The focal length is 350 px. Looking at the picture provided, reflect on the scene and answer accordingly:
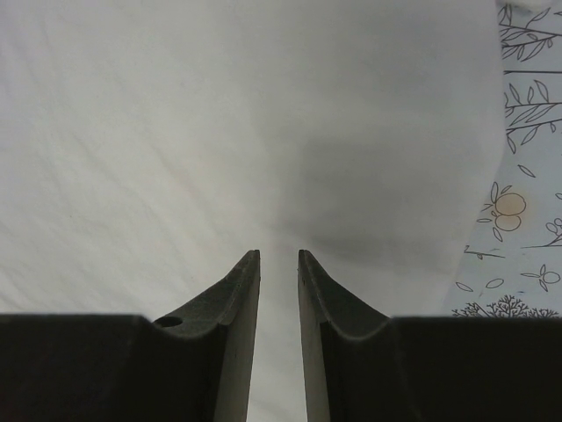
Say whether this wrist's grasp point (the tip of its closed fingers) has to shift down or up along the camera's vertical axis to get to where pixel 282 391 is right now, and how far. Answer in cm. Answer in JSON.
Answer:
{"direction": "down", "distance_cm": 10.2}

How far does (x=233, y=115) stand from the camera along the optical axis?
158mm

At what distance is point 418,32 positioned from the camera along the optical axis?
0.12 meters

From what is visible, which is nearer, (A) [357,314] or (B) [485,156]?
(A) [357,314]

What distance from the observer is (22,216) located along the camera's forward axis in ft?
0.84

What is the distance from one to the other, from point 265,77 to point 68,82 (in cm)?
11.5

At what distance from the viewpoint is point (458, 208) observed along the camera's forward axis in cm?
14.0

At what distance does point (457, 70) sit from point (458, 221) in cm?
5.9

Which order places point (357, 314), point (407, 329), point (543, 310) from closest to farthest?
1. point (407, 329)
2. point (357, 314)
3. point (543, 310)

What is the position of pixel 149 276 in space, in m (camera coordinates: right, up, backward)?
(-0.089, -0.041, -0.232)

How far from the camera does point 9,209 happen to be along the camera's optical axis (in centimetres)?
25.9

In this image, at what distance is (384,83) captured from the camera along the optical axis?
130mm

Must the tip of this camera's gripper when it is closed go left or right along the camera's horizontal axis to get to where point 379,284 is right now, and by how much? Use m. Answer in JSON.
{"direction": "right", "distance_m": 0.050}

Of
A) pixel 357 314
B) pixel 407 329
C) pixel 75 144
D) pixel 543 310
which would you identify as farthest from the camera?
pixel 75 144

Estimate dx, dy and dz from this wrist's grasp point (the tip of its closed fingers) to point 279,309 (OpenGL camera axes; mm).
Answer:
(0, -36, -53)

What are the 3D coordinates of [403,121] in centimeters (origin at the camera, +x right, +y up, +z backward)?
(4.7, 3.6, -13.3)

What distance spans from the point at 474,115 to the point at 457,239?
0.05 meters

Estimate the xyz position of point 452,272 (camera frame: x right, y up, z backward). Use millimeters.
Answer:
(77, -26, -154)

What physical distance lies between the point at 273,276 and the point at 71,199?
0.14 meters

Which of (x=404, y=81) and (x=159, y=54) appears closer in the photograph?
(x=404, y=81)

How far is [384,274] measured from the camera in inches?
6.57

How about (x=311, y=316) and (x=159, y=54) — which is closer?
(x=311, y=316)

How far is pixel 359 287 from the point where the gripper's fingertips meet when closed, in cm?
5.2

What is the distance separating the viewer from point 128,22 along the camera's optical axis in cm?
15.5

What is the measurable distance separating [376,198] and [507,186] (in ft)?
0.16

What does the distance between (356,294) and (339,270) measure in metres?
0.02

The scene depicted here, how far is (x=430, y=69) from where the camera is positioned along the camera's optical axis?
0.402ft
